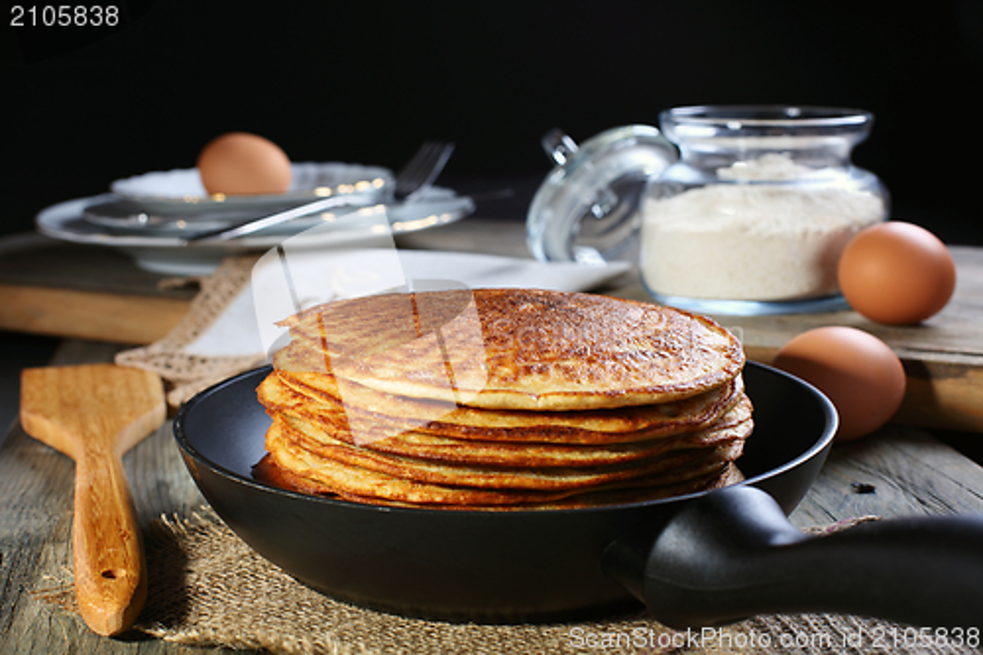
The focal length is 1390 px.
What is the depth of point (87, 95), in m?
1.215
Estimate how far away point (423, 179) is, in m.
0.896
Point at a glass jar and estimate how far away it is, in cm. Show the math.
Position in the image: (755, 209)
Opposite edges: (641, 278), (869, 128)
Size in pixels = sqrt((869 - 641)^2 + (278 - 128)^2) = 273 px
Actual size ≈ 13.0 cm
Distance = focal length * actual size / size in pixels = 1390 * 13.0 / 273 = 66.2 cm
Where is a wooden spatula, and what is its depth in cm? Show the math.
Position in the image: (99, 475)
Opposite edges: (85, 366), (116, 634)
Size in pixels = sqrt((116 - 85)^2 + (634 - 366)^2) = 270 px
Actual size ≈ 10.6 cm
Distance = focal length * actual size / size in pixels = 1390 * 10.6 / 270 = 54.6 cm
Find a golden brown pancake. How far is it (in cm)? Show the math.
Position in the image: (492, 451)
Opposite edges: (272, 416), (744, 435)
Size in pixels = sqrt((744 - 272)^2 + (435 - 416)^2) = 472 px
Actual size ≈ 14.5 cm
Distance = focal length * actual size / size in pixels = 1390 * 14.5 / 472 = 42.7 cm
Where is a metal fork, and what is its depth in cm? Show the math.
Position in the image: (402, 193)
Opposite edges: (183, 244), (449, 158)
Size in pixels = sqrt((449 - 183)^2 + (244 - 158)^2) = 280 px
Actual size ≈ 18.2 cm
Distance = focal length * actual size / size in pixels = 1390 * 18.2 / 280 = 90.3 cm
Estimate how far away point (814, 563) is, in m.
0.388
